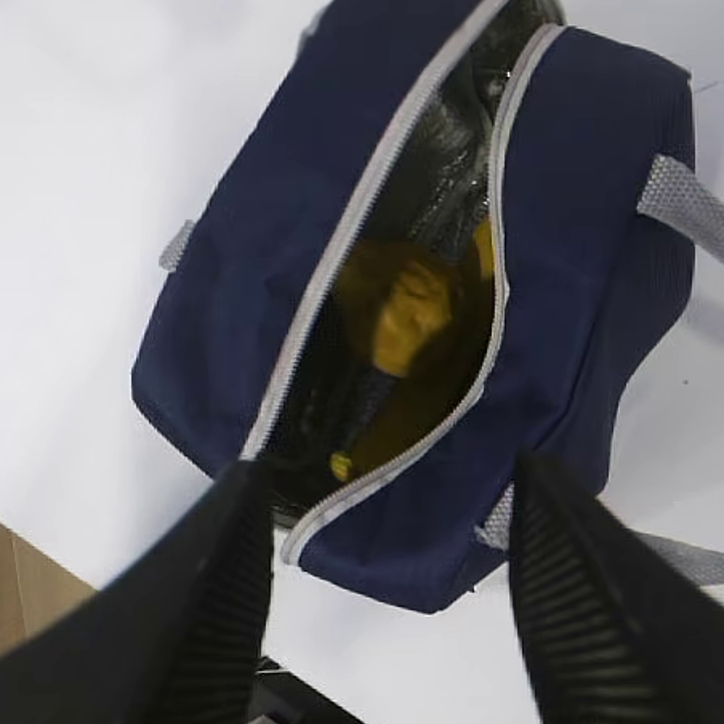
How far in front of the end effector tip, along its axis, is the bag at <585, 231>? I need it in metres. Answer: Around 0.131 metres.
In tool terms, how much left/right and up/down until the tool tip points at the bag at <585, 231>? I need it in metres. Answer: Right 0.063 metres; up 0.006 metres.
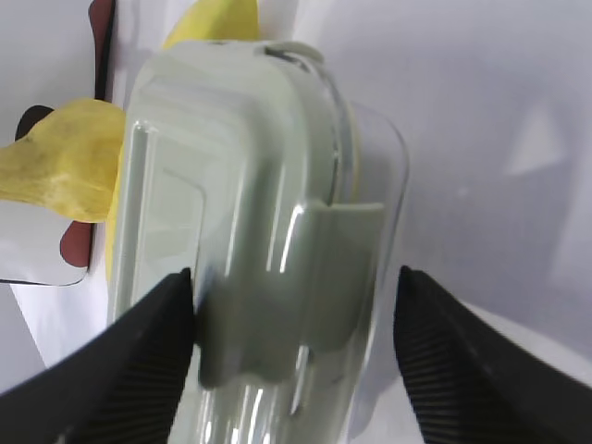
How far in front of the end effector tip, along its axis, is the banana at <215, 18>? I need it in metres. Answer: Around 0.093 metres.
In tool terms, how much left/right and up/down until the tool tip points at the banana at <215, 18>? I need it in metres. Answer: Left 0.029 metres; up 0.066 metres.
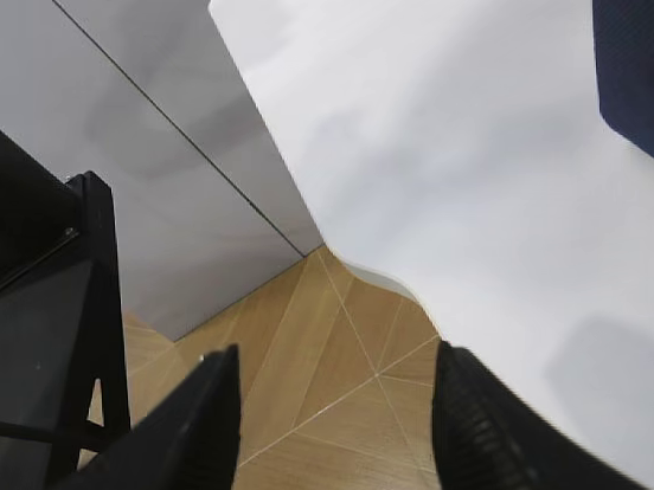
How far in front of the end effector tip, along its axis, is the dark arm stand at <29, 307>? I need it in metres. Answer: Around 0.274 metres.
